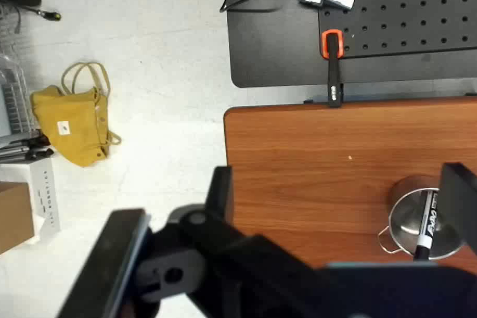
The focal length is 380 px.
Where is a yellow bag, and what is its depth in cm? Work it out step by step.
Position in the image: (71, 113)
Endpoints: (62, 75), (100, 159)
Size in pixels = sqrt((100 - 62)^2 + (159 - 75)^2) = 92 px
Physical size ≈ 38.7 cm
Distance from the camera = focal length * physical size / size in pixels = 380 * 38.7 / 92 = 159.8 cm
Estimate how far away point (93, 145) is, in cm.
154.1
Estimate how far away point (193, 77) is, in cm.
144.7
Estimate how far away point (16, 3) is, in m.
1.45
